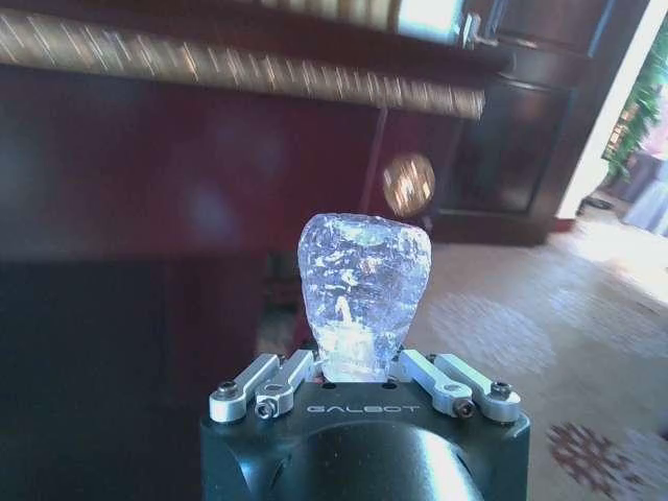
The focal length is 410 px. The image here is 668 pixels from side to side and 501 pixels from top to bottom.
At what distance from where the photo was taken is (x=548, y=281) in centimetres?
185.6

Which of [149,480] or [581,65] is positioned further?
[581,65]

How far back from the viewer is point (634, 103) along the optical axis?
8.520 ft

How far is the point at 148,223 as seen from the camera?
0.829ft

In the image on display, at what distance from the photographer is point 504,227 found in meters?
2.102

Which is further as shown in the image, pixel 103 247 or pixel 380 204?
pixel 380 204

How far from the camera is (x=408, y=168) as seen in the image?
297 mm

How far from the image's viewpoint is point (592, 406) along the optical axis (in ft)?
3.842

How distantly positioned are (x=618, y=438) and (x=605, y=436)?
3.3 centimetres

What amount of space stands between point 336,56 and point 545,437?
113.5cm

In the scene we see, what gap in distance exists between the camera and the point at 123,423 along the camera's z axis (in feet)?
2.614

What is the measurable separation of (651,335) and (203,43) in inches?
77.29

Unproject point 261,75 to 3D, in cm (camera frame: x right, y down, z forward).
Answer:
(-3.9, -10.1, 23.1)

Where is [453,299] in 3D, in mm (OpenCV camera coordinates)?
(475, 178, 1566)

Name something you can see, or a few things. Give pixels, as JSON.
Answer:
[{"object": "bottle", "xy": [364, 283]}]

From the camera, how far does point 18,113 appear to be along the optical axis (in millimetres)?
195

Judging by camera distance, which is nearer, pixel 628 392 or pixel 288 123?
pixel 288 123

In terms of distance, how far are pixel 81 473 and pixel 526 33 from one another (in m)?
2.045
